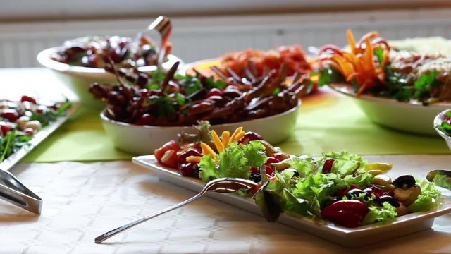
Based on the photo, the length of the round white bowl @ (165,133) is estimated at 0.3 m.
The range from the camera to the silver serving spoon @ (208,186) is 1.4 m.
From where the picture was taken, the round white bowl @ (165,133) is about 1.7 m away.
